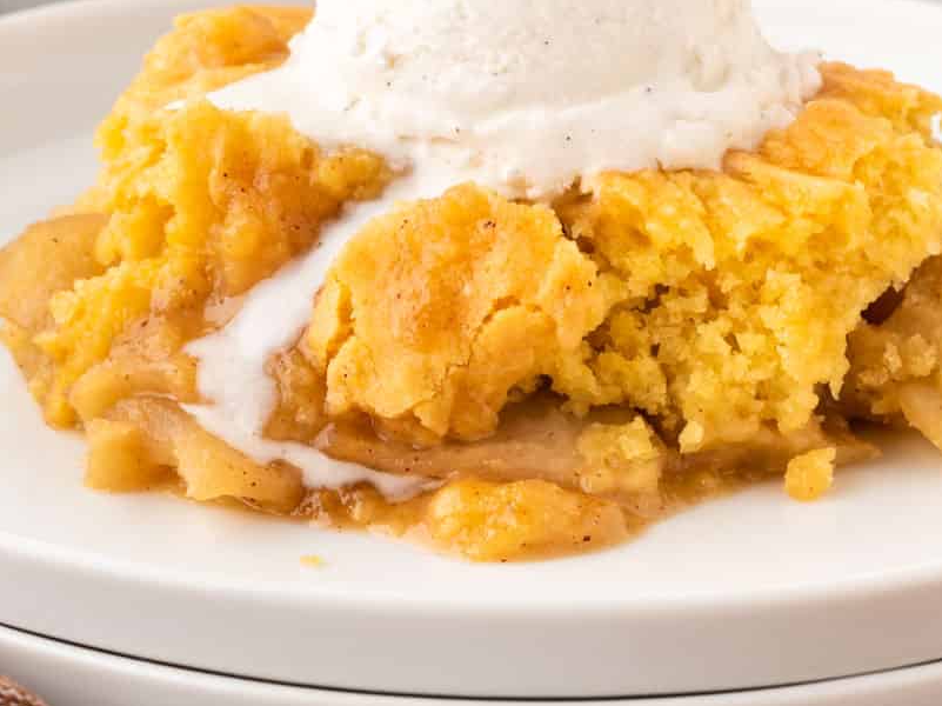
the apple cobbler at pixel (x=541, y=312) depth estimate:
52.8 centimetres
depth to the scoop of vanilla ice cream:
56.4 centimetres
the surface at (x=208, y=320) vs the surface at (x=115, y=32) nearer:
the surface at (x=208, y=320)
viewer distance to the surface at (x=863, y=474):
53.2 centimetres
real distance the apple cobbler at pixel (x=541, y=312) to the surface at (x=863, y=474):
4.7 centimetres
true distance the scoop of vanilla ice cream at pixel (x=530, y=18) to the surface at (x=115, y=32):
11.1 centimetres
